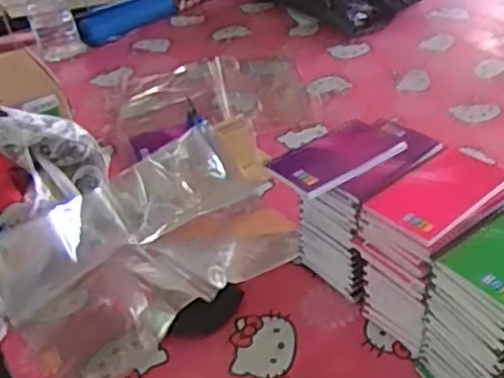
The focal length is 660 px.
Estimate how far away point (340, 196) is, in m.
0.68
